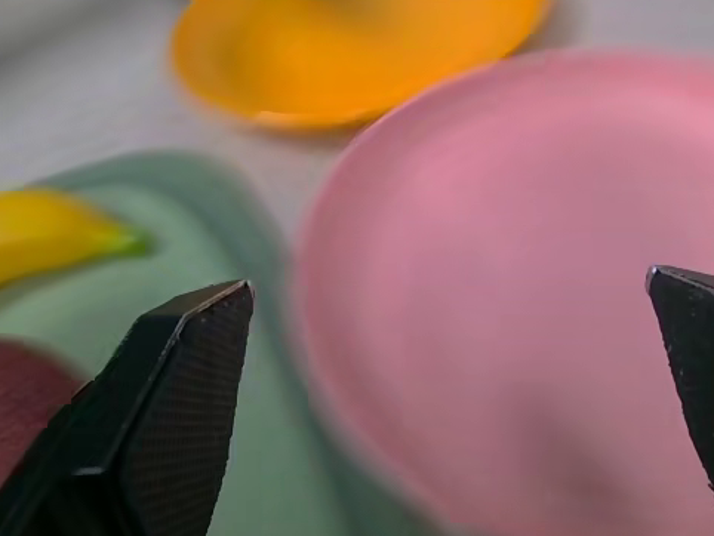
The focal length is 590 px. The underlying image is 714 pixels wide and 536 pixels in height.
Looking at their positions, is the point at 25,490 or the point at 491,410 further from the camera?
the point at 491,410

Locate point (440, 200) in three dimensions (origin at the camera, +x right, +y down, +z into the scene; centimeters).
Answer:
(3.2, -2.6, 22.1)

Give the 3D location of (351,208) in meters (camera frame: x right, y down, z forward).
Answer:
(-0.002, -0.022, 0.217)

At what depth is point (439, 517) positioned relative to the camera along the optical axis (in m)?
0.149

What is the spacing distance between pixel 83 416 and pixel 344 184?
0.536 feet

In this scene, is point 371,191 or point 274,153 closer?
point 371,191

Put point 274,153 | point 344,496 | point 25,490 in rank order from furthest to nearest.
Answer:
point 274,153
point 344,496
point 25,490

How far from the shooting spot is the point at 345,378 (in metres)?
0.168

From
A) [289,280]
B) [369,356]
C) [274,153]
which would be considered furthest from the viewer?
[274,153]

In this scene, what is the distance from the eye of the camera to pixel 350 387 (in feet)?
0.542

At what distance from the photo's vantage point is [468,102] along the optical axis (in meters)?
0.241

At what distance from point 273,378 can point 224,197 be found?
9.4 centimetres

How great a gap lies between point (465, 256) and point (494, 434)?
0.067 m

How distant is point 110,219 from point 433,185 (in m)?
0.129

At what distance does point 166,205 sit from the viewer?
24.8 cm

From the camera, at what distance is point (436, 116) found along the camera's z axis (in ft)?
0.783

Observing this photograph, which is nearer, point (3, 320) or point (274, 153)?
point (3, 320)

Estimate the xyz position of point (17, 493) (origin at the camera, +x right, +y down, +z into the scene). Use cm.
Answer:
(-3.2, 2.1, 5.7)

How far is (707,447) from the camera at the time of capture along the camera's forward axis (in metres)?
0.081

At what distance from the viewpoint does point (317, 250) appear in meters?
0.200

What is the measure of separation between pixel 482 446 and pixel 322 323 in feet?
0.198

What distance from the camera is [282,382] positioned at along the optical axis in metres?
0.183

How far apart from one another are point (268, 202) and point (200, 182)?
0.114 ft
